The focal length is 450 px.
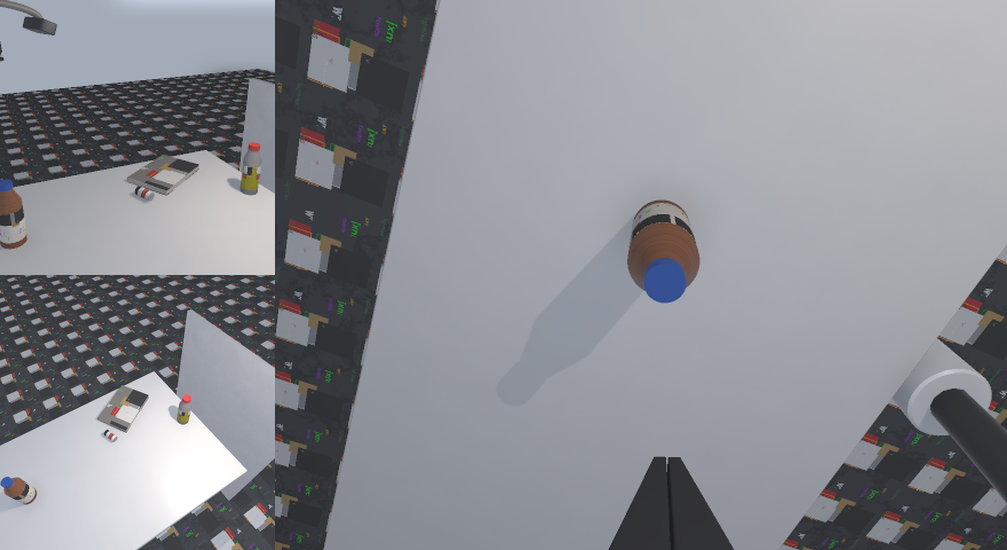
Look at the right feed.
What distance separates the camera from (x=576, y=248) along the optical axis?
463 mm

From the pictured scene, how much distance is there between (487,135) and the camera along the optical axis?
0.424m

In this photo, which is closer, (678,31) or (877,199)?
(678,31)

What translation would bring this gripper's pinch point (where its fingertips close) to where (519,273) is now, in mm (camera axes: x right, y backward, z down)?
(-137, -331, -64)

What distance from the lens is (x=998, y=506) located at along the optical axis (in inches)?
60.91

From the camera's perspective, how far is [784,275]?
468mm

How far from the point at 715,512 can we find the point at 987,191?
48.5 centimetres

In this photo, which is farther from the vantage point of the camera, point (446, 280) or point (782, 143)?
point (446, 280)

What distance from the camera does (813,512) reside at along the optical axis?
157.8 cm

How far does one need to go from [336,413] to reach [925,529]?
2.061 m

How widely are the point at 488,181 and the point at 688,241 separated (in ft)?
0.715

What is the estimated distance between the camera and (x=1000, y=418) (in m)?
1.416

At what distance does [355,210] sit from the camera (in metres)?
1.217

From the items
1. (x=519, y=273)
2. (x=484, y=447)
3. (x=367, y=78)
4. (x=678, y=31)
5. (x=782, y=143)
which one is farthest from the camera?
(x=367, y=78)

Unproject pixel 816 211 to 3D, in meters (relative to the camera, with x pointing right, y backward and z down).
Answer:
(0.173, -0.443, -0.063)

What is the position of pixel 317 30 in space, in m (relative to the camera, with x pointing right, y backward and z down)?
(-0.763, -1.060, -0.576)

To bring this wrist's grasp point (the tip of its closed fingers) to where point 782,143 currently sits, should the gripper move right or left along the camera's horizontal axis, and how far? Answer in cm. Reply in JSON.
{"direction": "right", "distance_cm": 12.4}

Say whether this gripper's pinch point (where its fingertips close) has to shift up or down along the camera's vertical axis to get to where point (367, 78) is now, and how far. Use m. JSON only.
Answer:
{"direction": "up", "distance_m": 0.541}

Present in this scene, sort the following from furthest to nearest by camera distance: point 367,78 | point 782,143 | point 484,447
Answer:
point 367,78 > point 484,447 > point 782,143

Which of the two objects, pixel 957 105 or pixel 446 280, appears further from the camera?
pixel 446 280

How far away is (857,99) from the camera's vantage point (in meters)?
0.405

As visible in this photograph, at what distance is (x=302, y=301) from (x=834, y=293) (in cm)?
147.1

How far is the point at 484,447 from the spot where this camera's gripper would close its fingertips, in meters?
0.489

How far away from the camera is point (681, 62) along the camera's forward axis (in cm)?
39.7

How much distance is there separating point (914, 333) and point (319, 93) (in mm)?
1357

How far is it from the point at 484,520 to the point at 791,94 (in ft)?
2.088

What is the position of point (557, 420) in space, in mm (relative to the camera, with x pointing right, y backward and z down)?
(-102, -543, 176)
